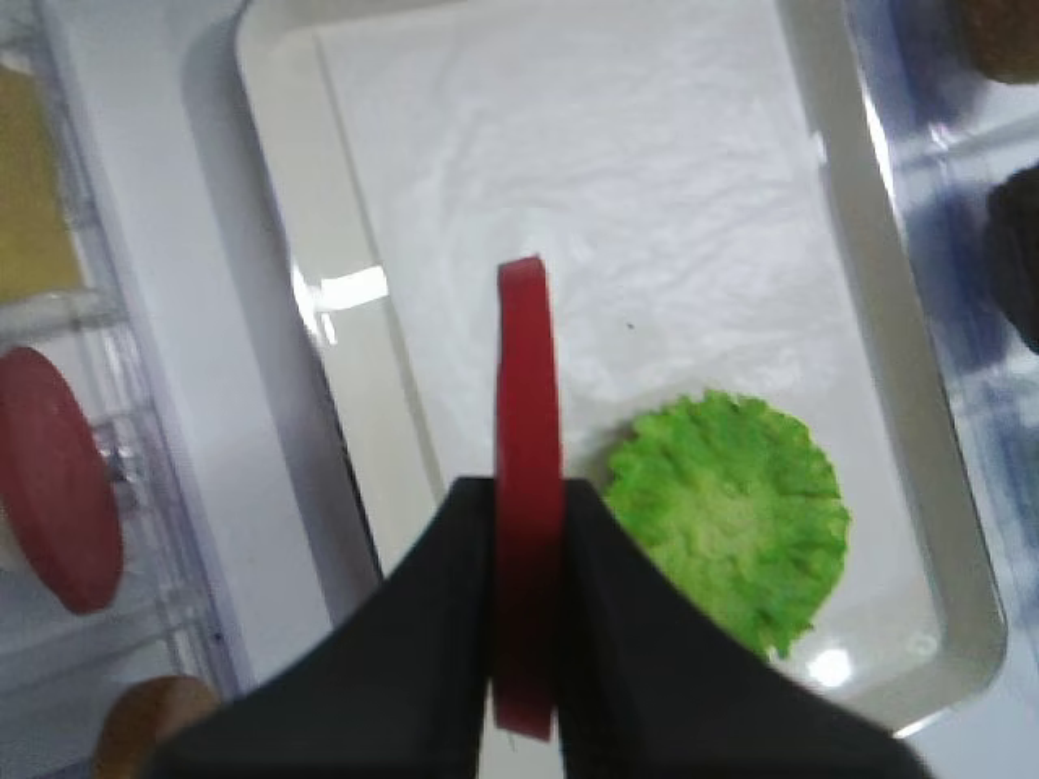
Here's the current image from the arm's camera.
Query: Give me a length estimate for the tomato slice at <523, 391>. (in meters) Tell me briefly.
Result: I make the tomato slice at <523, 391> about 0.070 meters.
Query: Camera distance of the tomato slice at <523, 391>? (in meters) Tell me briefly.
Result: The depth is 0.109 meters.
